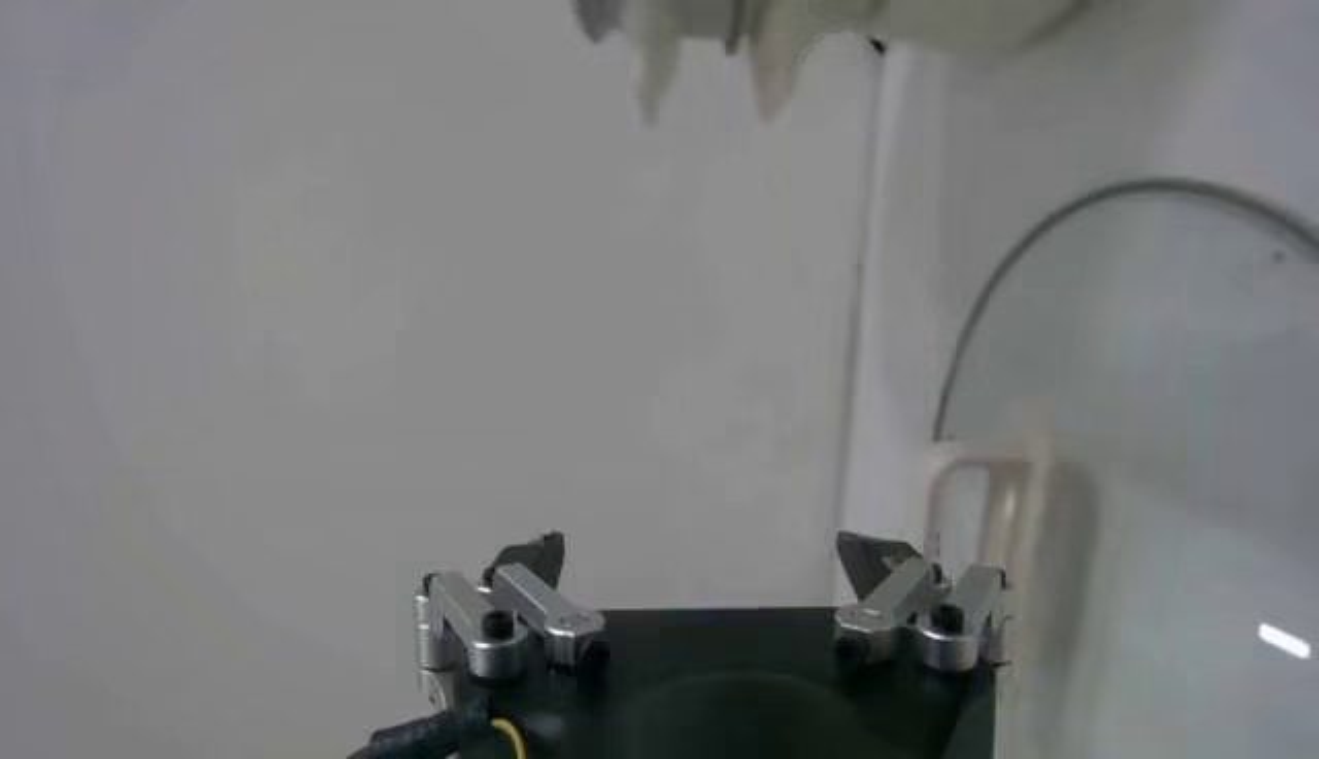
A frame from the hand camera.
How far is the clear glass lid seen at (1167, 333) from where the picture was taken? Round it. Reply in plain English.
It's about 0.23 m away.
